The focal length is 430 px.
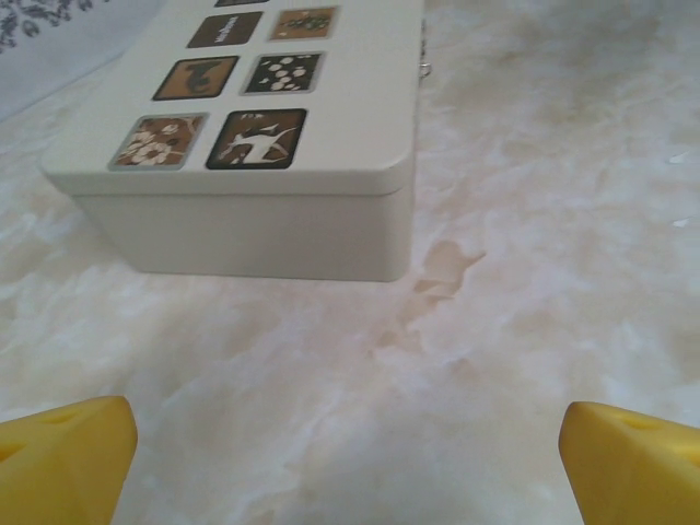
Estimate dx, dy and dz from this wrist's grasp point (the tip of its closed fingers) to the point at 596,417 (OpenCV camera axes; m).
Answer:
(0.048, -0.005, -0.011)

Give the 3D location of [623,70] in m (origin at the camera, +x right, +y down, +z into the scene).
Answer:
(0.207, -0.144, 0.313)

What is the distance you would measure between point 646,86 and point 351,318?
0.882 ft

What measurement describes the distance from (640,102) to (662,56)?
6.2cm

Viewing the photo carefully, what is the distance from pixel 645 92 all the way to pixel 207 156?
0.30 meters

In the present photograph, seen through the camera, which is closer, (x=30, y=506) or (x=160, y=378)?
(x=30, y=506)

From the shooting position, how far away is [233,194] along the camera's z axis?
0.19 metres

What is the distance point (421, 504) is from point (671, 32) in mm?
392

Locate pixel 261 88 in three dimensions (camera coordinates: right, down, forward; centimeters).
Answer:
(-4.0, -8.7, 21.1)

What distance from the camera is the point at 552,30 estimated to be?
0.36m

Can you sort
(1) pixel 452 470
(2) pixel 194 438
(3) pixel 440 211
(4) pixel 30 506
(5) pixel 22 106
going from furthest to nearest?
(5) pixel 22 106, (3) pixel 440 211, (2) pixel 194 438, (1) pixel 452 470, (4) pixel 30 506

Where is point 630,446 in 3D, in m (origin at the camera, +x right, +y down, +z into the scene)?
(0.050, 0.031, 0.073)

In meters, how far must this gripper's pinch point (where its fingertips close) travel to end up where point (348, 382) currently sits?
0.11

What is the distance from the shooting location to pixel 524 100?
1.015 ft

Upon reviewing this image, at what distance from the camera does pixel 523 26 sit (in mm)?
369

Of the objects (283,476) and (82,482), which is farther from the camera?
(283,476)

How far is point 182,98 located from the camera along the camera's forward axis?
0.22 m

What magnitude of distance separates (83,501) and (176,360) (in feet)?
0.50

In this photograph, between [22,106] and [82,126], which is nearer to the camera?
[82,126]

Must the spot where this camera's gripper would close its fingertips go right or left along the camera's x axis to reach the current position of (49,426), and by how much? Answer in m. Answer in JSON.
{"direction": "left", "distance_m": 0.054}

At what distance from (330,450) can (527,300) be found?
120mm

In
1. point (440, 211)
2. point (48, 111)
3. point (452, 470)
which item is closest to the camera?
point (452, 470)

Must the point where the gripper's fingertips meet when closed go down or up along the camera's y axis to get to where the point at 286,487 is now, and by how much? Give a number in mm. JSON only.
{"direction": "down", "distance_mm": 59}

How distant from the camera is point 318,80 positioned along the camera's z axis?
20.7cm

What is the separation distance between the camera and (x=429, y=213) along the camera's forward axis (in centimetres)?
25.9

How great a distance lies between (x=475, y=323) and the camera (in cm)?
21.3

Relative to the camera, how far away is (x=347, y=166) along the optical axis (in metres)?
0.17
